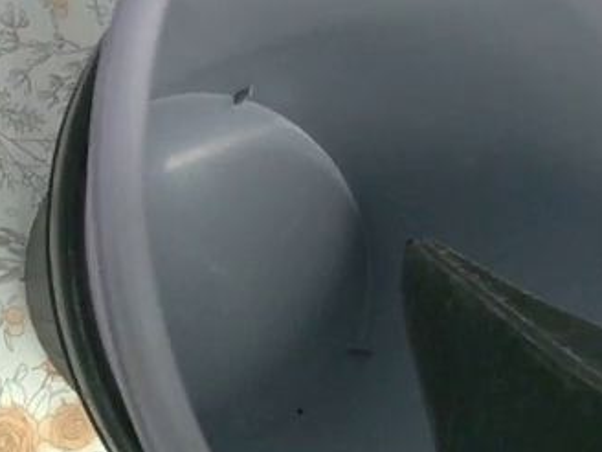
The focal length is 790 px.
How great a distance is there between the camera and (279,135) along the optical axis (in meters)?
0.45

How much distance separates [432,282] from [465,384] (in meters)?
0.02

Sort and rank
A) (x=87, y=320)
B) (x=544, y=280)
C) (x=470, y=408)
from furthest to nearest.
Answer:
(x=544, y=280) > (x=87, y=320) > (x=470, y=408)

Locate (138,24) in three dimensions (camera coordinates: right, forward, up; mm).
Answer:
(-31, 143, 38)

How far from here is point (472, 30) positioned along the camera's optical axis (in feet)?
1.08

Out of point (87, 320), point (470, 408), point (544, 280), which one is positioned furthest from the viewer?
point (544, 280)

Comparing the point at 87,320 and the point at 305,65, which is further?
the point at 305,65

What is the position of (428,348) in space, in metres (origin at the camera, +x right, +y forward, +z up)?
(0.021, 0.140, -0.020)

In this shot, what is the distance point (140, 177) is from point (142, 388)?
37mm

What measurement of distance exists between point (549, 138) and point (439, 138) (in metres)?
0.06

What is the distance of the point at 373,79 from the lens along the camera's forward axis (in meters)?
0.38

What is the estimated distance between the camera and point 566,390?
3.65 inches

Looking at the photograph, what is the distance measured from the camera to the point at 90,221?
14.8 centimetres

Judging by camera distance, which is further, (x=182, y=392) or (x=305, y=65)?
(x=305, y=65)

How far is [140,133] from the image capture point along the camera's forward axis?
0.14 meters

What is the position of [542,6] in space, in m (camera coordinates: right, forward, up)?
(0.090, 0.305, 0.083)

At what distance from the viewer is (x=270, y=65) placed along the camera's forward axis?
38.9 cm

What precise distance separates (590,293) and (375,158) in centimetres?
13.7

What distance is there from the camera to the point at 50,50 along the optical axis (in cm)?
47.6

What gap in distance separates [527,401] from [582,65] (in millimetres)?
242

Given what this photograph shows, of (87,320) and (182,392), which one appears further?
(87,320)

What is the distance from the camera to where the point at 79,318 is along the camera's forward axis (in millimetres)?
209
